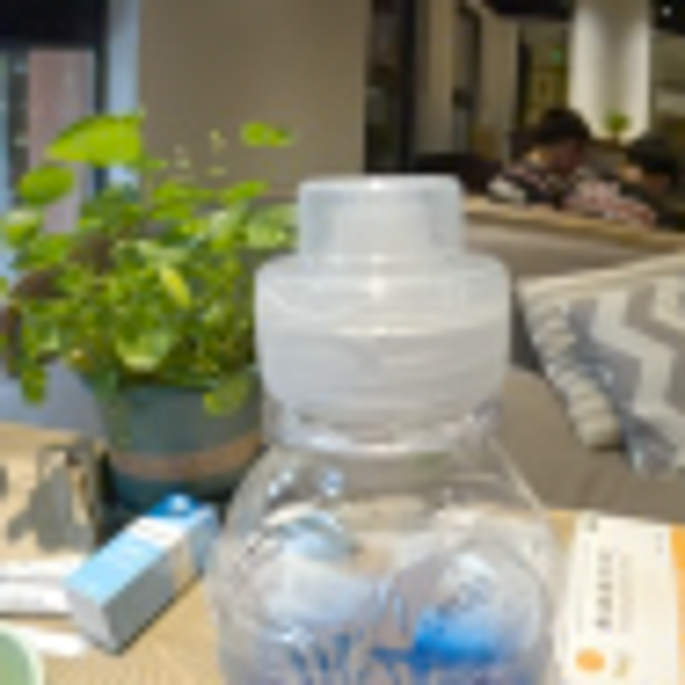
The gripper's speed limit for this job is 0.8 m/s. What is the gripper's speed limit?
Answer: The gripper's speed limit is 0.8 m/s.
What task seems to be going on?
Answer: Unclear, possibly reaching for the bottle
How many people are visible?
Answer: Two
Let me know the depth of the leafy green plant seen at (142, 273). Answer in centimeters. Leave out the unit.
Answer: 39.5
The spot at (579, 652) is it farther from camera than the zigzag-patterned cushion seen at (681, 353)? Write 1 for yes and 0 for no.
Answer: 0
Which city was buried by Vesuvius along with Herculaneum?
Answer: Pompeii
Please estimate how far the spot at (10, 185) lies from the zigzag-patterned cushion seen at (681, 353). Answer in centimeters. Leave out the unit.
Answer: 158.0
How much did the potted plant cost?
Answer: Can't tell from the photo
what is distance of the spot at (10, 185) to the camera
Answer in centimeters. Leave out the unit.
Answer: 145.5
